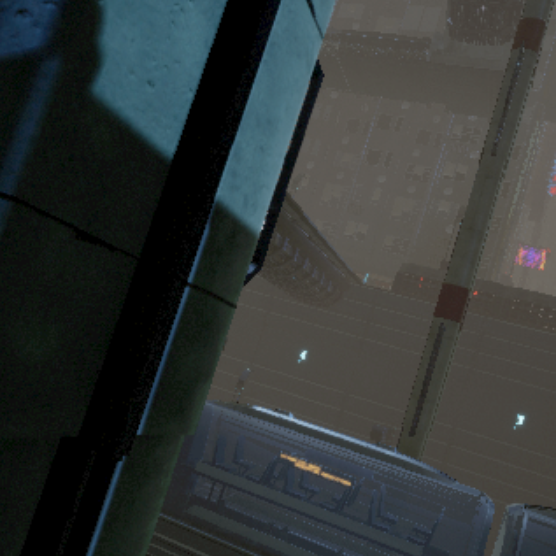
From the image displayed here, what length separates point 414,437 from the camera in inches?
630

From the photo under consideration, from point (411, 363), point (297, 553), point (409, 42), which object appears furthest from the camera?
point (409, 42)

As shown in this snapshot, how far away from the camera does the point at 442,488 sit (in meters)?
27.1

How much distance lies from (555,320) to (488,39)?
49.7 feet

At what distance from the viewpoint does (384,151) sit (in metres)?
43.7

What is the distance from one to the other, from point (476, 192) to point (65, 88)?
16676 millimetres

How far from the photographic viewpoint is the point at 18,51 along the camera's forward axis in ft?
7.22

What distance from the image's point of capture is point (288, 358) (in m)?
32.0

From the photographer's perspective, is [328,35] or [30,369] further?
[328,35]

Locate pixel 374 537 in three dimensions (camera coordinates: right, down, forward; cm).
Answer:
(213, 567, 1158)

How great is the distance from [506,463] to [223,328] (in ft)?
88.6

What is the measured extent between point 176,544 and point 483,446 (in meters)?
19.1

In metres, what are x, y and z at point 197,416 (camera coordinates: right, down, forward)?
(-0.51, 0.93, 3.70)

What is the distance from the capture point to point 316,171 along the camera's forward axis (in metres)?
45.4

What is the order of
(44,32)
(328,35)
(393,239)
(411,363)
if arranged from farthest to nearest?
(393,239)
(328,35)
(411,363)
(44,32)

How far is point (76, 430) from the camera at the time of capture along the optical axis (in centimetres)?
269

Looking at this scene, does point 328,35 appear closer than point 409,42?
No

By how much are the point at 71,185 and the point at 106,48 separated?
1.82 feet

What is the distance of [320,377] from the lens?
102ft

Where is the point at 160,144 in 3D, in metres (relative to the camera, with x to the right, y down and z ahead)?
(-0.54, -0.62, 2.81)

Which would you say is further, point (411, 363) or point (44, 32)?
point (411, 363)

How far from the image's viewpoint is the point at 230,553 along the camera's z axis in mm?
12394

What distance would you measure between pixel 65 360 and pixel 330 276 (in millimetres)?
26224
